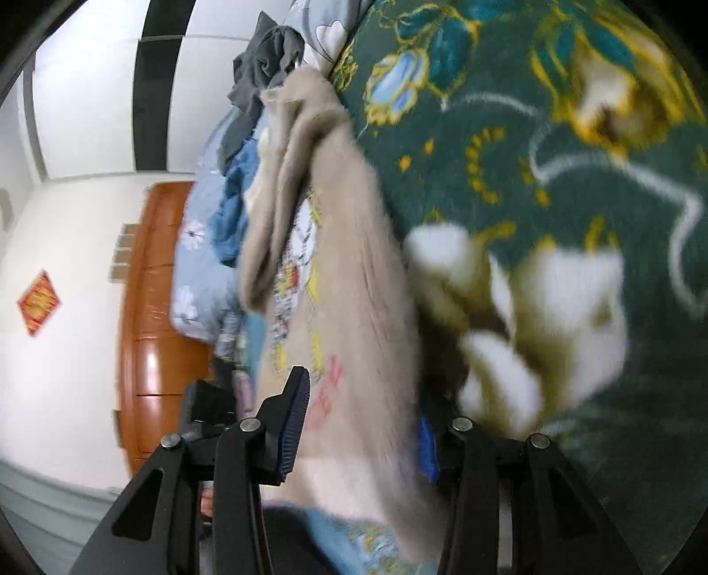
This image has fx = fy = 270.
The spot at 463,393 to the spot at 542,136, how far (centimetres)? 10.0 centimetres
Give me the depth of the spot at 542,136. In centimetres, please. 6.1 centimetres
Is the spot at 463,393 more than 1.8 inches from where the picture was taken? Yep
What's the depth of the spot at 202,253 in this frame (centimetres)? 94.0 centimetres
